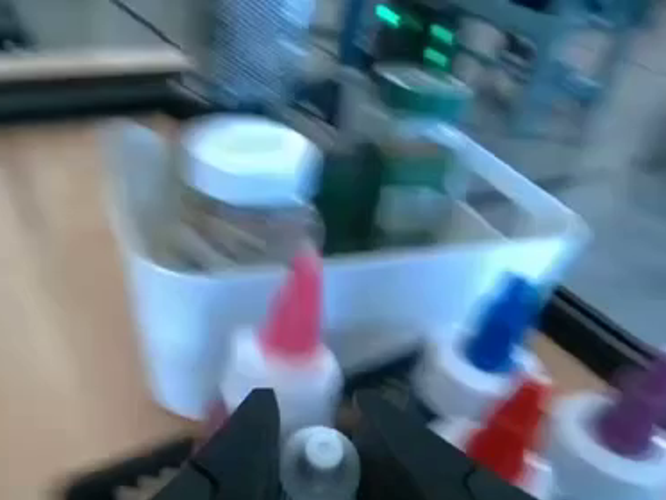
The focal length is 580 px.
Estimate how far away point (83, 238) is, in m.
0.350
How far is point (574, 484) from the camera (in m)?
0.131
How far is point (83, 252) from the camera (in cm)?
33.9
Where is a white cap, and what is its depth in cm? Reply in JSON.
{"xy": [252, 161], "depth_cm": 19.6}
